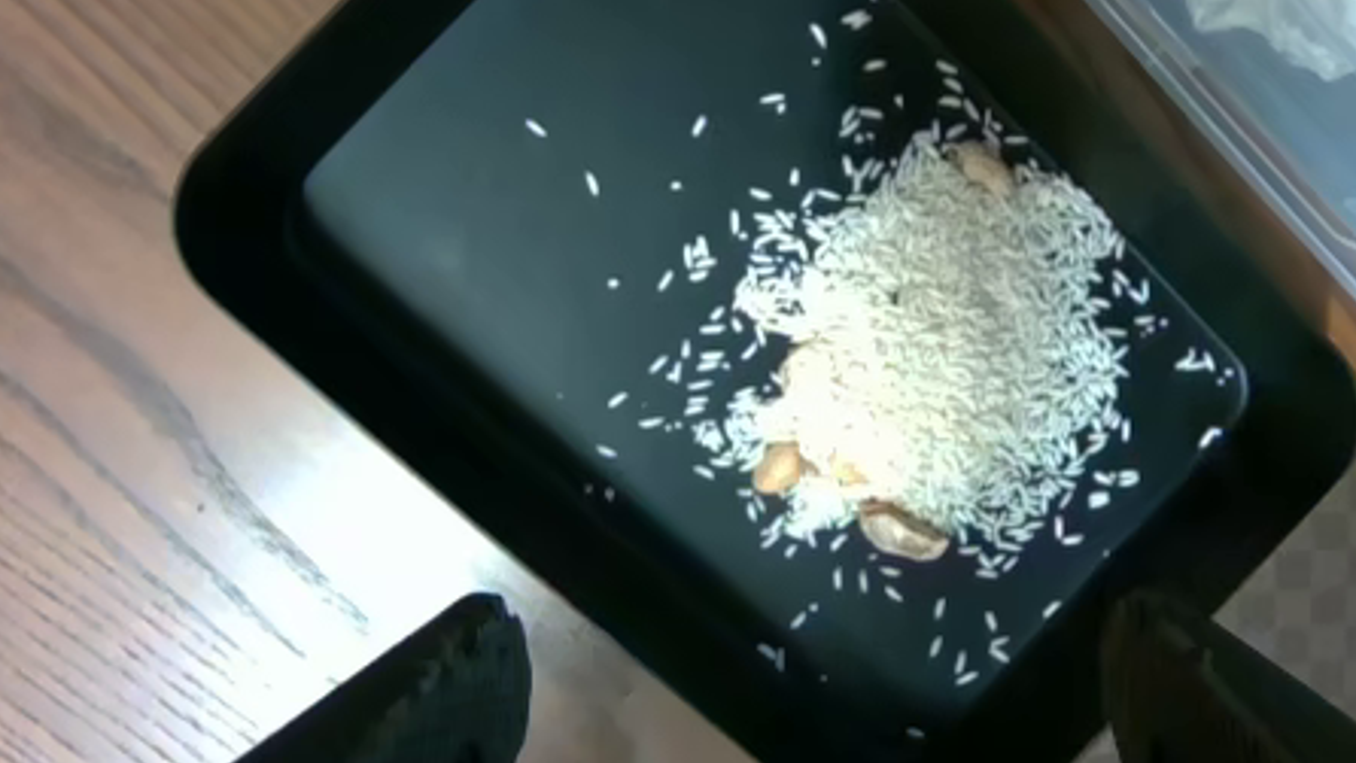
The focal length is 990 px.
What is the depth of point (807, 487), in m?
0.29
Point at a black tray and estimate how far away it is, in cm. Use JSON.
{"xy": [256, 238], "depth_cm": 25.6}
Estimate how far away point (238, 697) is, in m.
0.28
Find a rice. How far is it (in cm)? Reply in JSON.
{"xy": [937, 341], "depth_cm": 29.2}
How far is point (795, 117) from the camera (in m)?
0.28
